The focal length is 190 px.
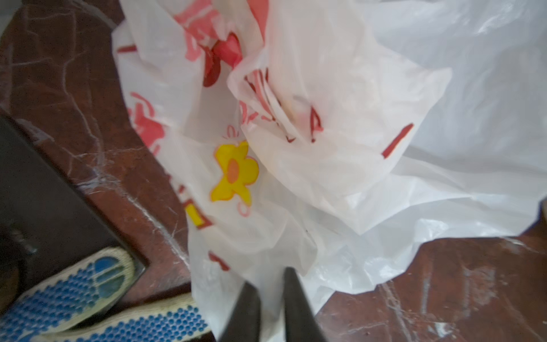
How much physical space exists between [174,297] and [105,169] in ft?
0.31

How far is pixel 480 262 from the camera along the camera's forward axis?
140 millimetres

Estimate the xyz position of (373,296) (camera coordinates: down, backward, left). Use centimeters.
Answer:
(8.4, -13.6, -7.2)

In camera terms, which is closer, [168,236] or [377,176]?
[377,176]

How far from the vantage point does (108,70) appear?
13.8cm

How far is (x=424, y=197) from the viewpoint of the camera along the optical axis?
0.368ft

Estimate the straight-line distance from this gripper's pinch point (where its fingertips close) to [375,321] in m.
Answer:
0.10

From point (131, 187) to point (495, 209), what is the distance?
0.846ft

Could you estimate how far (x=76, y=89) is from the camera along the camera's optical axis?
0.449 feet

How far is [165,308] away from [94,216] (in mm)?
75

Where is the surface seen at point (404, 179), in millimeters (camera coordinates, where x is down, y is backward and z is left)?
(5, -104, -72)

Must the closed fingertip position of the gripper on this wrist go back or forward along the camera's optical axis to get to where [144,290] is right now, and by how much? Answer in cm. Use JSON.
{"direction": "forward", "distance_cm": 3.5}

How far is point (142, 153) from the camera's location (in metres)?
0.14

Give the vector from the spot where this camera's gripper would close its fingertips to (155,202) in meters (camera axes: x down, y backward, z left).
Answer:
(-0.029, -0.039, 0.082)

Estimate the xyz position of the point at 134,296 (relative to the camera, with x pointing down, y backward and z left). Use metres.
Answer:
(0.080, -0.130, 0.094)

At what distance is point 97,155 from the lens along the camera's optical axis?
0.442 feet

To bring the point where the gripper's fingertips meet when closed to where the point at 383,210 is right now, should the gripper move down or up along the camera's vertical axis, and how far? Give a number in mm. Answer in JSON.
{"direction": "up", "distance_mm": 30}

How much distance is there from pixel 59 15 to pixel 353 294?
0.28 metres

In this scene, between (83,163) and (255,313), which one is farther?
(83,163)

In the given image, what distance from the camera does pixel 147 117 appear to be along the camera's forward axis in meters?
0.07

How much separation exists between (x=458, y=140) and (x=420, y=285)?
0.10 m

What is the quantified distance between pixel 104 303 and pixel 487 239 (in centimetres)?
26.4

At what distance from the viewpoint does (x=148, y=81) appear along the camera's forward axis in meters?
0.07

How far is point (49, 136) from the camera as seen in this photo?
0.441 ft

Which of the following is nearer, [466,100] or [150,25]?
[150,25]

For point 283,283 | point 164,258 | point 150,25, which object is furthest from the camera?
point 164,258

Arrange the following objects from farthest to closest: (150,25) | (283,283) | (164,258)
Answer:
(164,258)
(283,283)
(150,25)
